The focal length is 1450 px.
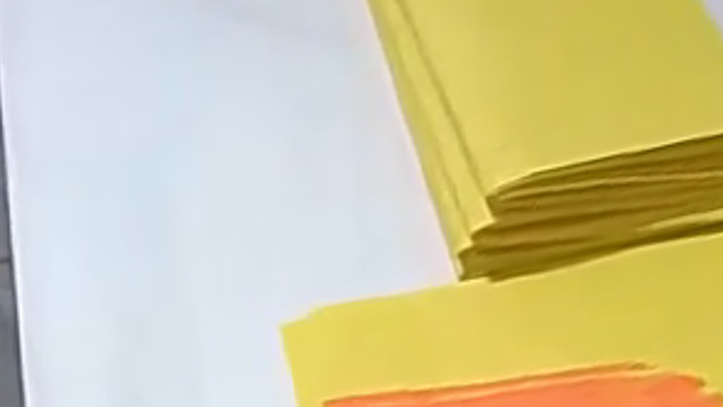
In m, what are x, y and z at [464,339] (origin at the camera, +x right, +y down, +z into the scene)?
(0.036, 0.048, 0.507)

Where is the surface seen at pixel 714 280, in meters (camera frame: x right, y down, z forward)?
(0.127, 0.028, 0.518)

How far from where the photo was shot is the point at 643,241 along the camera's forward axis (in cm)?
52.6

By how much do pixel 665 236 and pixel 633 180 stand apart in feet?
0.12

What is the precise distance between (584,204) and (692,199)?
0.04 metres

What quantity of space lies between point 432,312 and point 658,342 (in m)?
0.08

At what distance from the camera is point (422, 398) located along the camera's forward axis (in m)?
0.50

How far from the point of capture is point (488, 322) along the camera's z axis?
51.2 cm

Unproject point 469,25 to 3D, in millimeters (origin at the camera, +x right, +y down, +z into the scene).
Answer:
(43, -70, 572)

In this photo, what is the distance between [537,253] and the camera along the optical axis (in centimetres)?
51.7

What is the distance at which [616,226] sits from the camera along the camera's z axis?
519 mm

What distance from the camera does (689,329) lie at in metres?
0.51

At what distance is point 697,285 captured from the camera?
20.30 inches

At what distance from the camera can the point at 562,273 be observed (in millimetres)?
524

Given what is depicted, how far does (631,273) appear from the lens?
52.2 centimetres

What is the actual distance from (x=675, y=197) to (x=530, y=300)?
0.06 metres

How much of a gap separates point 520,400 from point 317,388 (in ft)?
0.23
